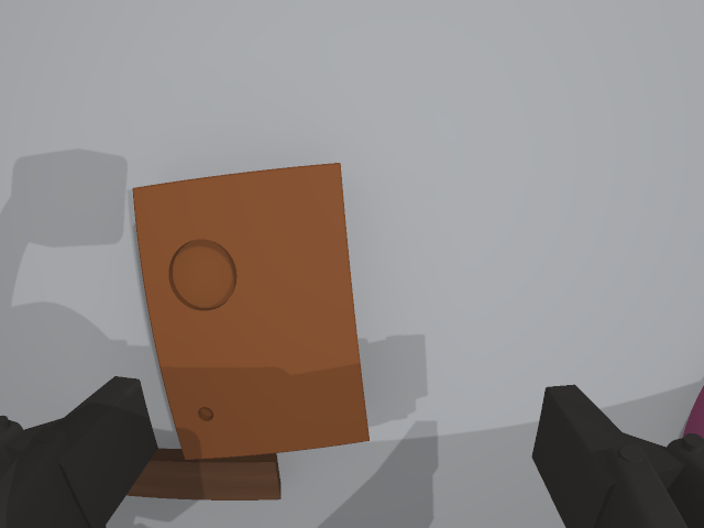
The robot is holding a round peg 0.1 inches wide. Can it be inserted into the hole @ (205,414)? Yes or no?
yes

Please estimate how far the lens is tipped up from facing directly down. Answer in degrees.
9

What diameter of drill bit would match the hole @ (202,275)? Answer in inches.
0.7

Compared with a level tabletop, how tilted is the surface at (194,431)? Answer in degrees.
0

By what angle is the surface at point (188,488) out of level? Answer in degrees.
0

